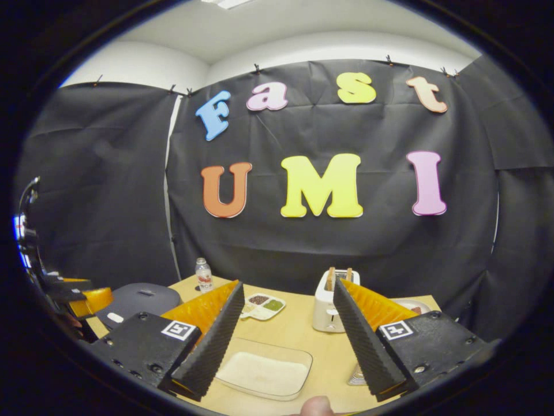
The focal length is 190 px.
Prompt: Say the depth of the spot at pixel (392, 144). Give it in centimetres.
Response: That's 67.2 centimetres.

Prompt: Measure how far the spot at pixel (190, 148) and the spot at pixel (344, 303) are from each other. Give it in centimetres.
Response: Around 119.2 centimetres, point to point.

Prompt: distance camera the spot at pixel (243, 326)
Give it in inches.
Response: Roughly 19.1 inches from the viewpoint.

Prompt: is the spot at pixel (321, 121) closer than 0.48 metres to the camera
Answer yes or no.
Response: no

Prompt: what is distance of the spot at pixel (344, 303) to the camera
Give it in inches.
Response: It's 4.5 inches away.

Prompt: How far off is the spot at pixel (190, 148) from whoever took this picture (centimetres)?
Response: About 102.0 centimetres.

